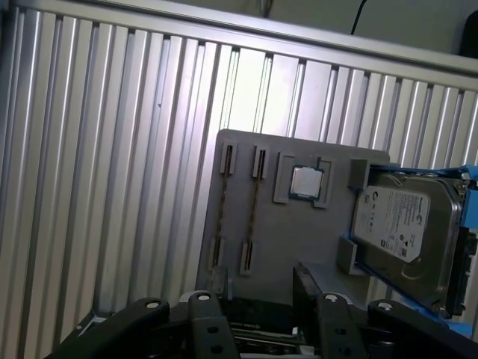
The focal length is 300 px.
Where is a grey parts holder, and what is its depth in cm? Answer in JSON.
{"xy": [266, 231], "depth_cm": 34.6}
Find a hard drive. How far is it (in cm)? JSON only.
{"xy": [415, 246], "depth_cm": 23.8}
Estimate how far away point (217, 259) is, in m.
0.334
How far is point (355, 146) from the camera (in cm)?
34.6
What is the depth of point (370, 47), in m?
0.342
